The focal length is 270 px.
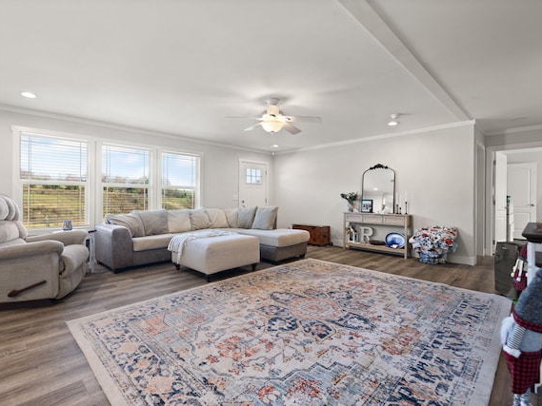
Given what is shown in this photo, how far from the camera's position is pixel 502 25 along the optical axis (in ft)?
6.91

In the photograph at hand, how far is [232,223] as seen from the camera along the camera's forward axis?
584cm

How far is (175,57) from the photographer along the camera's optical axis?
8.30 feet

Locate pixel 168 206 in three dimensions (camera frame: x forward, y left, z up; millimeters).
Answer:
(5625, 2188, -80)

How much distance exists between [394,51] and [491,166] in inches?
172

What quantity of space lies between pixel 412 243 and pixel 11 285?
218 inches

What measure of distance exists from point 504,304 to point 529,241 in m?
1.80

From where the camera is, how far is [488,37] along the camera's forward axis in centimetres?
225

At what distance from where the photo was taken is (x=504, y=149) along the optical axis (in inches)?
204

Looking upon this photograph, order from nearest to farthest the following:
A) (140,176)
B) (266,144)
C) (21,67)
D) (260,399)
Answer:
(260,399), (21,67), (140,176), (266,144)

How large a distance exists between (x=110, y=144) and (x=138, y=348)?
13.4 ft

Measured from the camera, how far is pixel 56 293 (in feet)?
8.83

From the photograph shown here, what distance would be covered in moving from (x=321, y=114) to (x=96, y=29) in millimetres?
3084

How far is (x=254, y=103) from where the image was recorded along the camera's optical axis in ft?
12.2

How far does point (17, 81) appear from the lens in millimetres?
2968

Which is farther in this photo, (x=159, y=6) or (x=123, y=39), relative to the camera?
(x=123, y=39)

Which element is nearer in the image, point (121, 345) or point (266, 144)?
point (121, 345)

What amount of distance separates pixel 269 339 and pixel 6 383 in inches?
64.2

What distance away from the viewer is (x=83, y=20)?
77.7 inches

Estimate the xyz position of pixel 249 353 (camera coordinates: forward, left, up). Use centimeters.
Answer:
(189, 16, -106)

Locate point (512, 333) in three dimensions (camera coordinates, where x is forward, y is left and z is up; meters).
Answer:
(1.16, -1.01, -0.55)

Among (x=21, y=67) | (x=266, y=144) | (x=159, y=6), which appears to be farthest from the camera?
(x=266, y=144)

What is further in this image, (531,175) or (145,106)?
(531,175)
